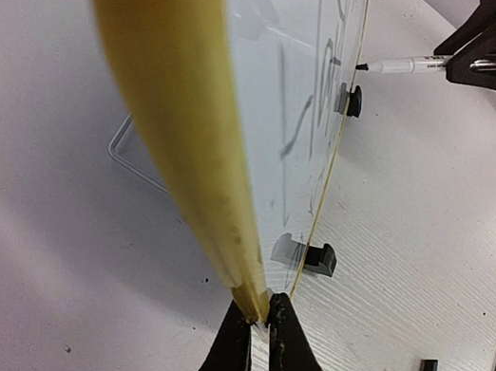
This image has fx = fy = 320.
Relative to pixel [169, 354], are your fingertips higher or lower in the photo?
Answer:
higher
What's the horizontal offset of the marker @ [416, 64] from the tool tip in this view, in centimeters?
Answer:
right by 8.8
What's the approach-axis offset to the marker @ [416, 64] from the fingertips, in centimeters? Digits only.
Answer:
10.9
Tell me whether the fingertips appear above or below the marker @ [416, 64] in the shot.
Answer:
below
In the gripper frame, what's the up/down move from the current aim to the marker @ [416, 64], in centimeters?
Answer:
up by 5.3
